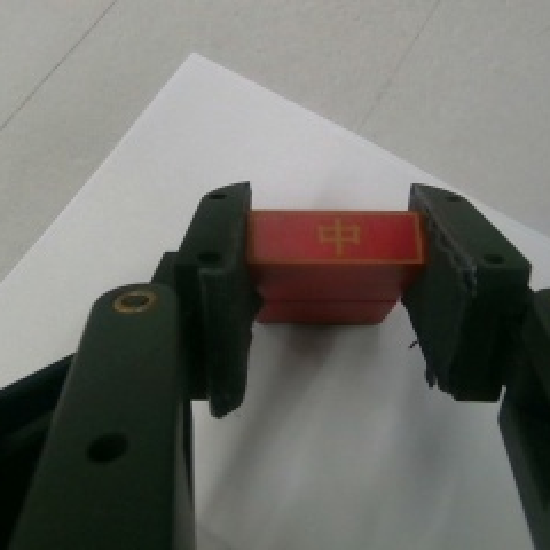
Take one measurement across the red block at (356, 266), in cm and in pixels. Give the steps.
Actual span ≈ 2.9 cm
Edges: (250, 266), (420, 266)
Span in pixels = 420 − 250 = 170 px
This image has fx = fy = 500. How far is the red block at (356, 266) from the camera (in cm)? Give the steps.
Depth = focal length × actual span ÷ span in pixels = 500 × 2.9 ÷ 170 = 8.5 cm
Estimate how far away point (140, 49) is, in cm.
15.7
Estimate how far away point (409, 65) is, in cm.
15.8
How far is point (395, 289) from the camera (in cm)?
9.6
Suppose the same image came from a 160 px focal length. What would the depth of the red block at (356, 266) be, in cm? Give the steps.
Depth = focal length × actual span ÷ span in pixels = 160 × 2.9 ÷ 170 = 2.7 cm
